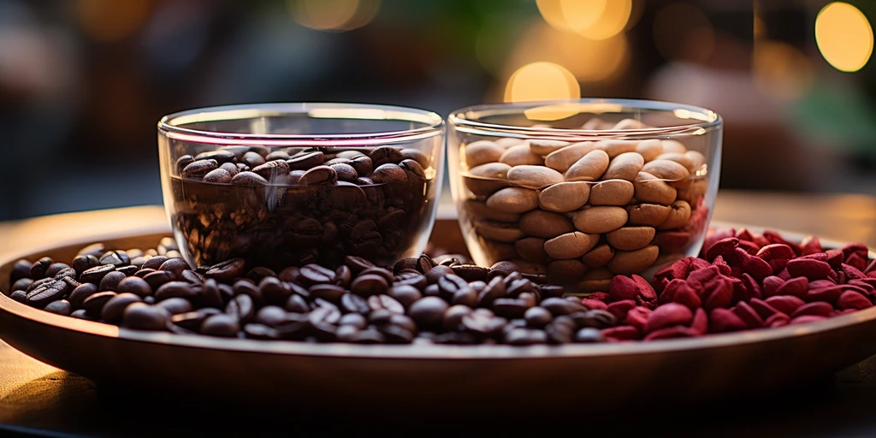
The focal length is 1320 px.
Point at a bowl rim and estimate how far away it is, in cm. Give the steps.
Pixel: (307, 110)
Endpoints: (157, 123), (444, 123)
Size in the image = 444 - 157 = 287 px
True size ~ 9.5 cm
Distance from the camera = focal length * true size / size in the image = 1320 * 9.5 / 287 = 43.7 cm
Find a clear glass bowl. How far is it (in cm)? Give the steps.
Pixel: (299, 182)
Endpoints: (162, 185), (441, 177)
Size in the image = sqrt((441 - 162)**2 + (185 - 177)**2) = 279 px
True size ~ 8.4 cm
Distance from the camera = focal length * true size / size in the image = 1320 * 8.4 / 279 = 39.7 cm
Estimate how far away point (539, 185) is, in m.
0.400
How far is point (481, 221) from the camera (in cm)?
41.8
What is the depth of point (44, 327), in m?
0.346
